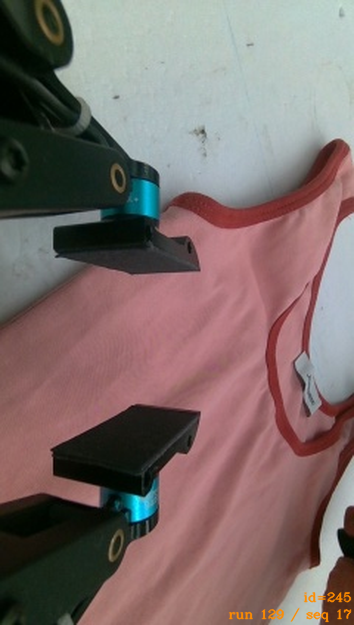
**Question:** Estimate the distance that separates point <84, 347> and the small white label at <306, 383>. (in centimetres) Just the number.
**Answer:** 18.1

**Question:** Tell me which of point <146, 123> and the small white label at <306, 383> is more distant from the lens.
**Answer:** small white label at <306, 383>

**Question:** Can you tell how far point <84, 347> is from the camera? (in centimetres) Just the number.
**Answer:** 12.8

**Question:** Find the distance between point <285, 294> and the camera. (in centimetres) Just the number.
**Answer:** 19.8

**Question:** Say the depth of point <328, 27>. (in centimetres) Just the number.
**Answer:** 19.9

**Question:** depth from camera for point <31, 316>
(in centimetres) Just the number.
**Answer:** 11.4

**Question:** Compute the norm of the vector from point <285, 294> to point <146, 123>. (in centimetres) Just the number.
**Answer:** 12.3

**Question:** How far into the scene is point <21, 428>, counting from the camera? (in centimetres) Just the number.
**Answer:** 11.7

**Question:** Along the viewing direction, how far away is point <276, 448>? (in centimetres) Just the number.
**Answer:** 23.0

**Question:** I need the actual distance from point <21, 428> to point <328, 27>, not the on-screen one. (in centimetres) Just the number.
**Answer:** 28.0

